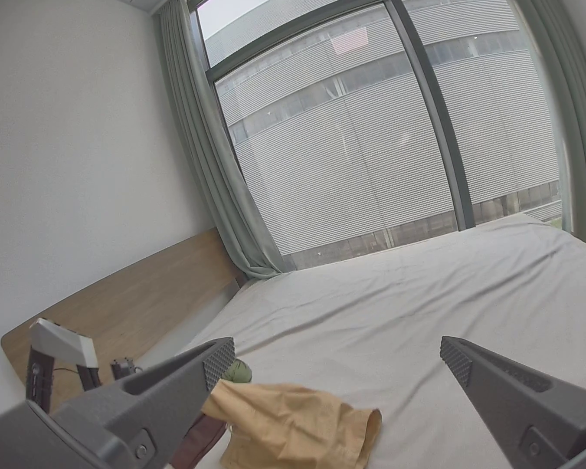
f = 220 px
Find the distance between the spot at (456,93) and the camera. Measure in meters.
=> 0.924 m
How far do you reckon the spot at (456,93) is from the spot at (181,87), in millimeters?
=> 1852 mm
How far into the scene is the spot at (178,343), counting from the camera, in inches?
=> 45.1 in
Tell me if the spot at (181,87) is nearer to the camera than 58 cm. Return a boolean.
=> false
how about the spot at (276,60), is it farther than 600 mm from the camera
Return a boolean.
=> true
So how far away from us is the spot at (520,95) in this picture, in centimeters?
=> 74.5 cm
